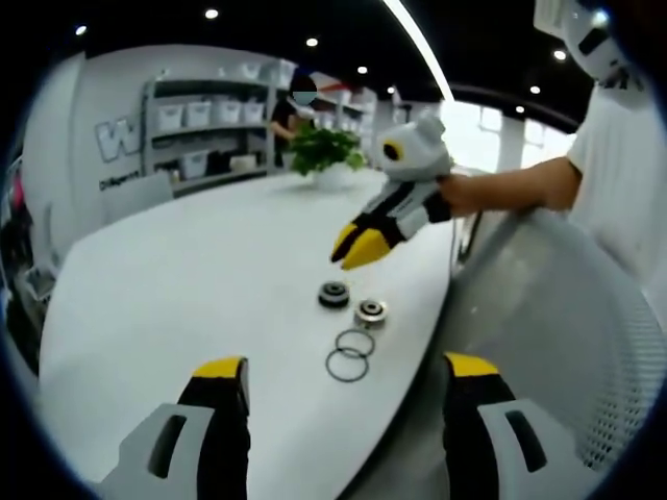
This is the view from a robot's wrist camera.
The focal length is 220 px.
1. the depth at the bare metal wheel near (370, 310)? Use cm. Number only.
26.3
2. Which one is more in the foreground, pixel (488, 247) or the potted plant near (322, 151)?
pixel (488, 247)
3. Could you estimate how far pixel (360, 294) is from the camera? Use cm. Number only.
32.3
